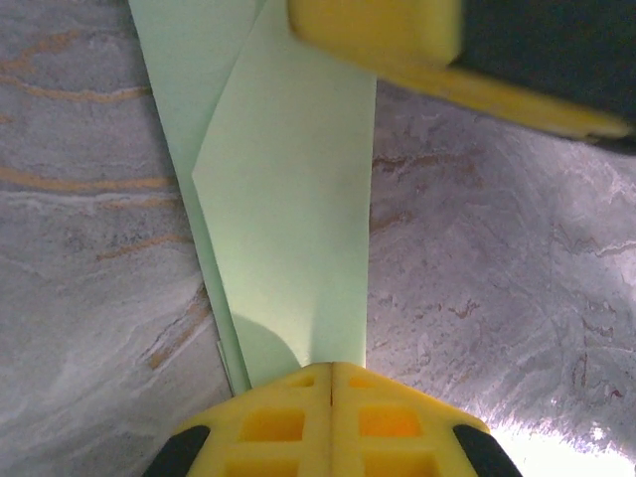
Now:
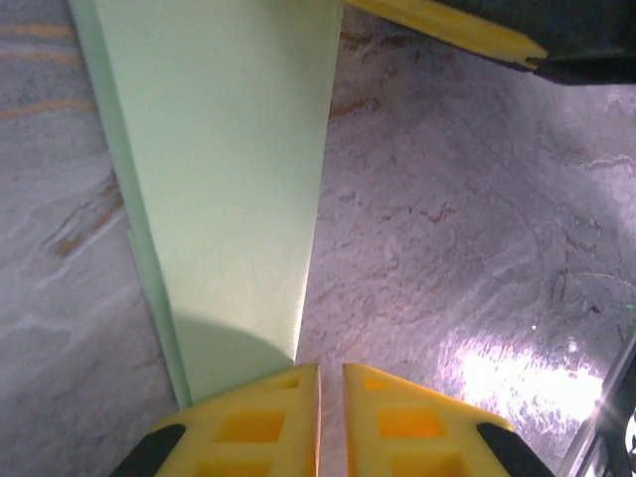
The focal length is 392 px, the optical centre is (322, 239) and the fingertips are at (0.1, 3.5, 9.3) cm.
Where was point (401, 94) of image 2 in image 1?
[431, 205]
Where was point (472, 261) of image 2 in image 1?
[496, 352]
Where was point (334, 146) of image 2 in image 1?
[375, 256]
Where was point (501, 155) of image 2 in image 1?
[518, 251]
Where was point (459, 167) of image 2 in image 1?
[481, 265]
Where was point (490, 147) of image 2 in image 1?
[508, 244]
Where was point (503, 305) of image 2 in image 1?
[527, 393]
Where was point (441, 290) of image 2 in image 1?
[469, 382]
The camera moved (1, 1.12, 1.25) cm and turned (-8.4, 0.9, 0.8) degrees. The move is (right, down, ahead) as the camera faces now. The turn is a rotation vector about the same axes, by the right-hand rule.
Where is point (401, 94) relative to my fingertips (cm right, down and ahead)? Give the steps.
In image 1: (431, 205)
Lens distortion: small
Without the rotation = (431, 205) rotated by (8.4, -0.9, -0.8) degrees = (426, 145)
Shift in y = 145 − 94 = 51 px
Pixels from centre = 145 − 239 = -94 px
Depth = (focal length × move down − pixels from centre × move ahead) ÷ shift = (392 × 1.12 − (-94) × 1.25) ÷ 51 = (439.04 − (-117.5)) ÷ 51 = 556.54 ÷ 51 = 10.9 cm
Right of the camera = (x − centre x) × depth ÷ focal length = (401 − 322) × 10.9 ÷ 392 = 2.2 cm
Down from the camera = (y − centre y) × depth ÷ focal length = (94 − 239) × 10.9 ÷ 392 = -4.0 cm
From the fingertips = (right, down, depth) − fingertips = (2.2, -4.0, 10.9) − (0.1, 3.5, 9.3) = (2.1, -7.5, 1.6) cm
Is that point where the fingertips would close? no
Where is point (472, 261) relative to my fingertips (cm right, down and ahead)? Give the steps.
In image 1: (496, 352)
Lens distortion: small
Without the rotation = (496, 352) rotated by (8.4, -0.9, -0.8) degrees = (485, 289)
Shift in y = 289 − 261 = 28 px
Pixels from centre = 289 − 239 = 50 px
Depth = (focal length × move down − pixels from centre × move ahead) ÷ shift = (392 × 1.12 − 50 × 1.25) ÷ 28 = (439.04 − 62.5) ÷ 28 = 376.54 ÷ 28 = 13.4 cm
Right of the camera = (x − centre x) × depth ÷ focal length = (472 − 322) × 13.4 ÷ 392 = 5.1 cm
Down from the camera = (y − centre y) × depth ÷ focal length = (261 − 239) × 13.4 ÷ 392 = 0.8 cm
From the fingertips = (right, down, depth) − fingertips = (5.1, 0.8, 13.4) − (0.1, 3.5, 9.3) = (5.0, -2.7, 4.1) cm
Is that point where the fingertips would close? no
